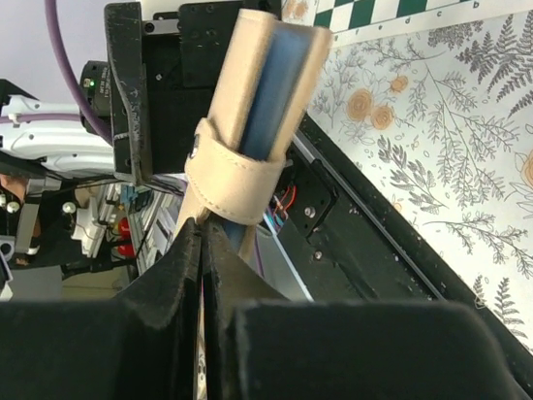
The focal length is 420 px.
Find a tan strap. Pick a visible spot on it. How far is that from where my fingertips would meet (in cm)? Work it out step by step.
Where the fingertips would meet: pixel (203, 223), depth ≈ 14.9 cm
Tan strap: pixel (231, 181), depth ≈ 13.2 cm
Forward = object depth - fingertip depth = 13.2 - 14.9 = -1.7 cm
Right of the fingertips ≈ 0.9 cm
Down from the fingertips ≈ -1.5 cm
Distance = √(forward² + right² + down²) = √((-1.7)² + 0.9² + (-1.5)²) = 2.4 cm
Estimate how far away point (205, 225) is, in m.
0.133
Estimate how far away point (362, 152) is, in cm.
47.9
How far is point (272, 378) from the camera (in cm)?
3.0
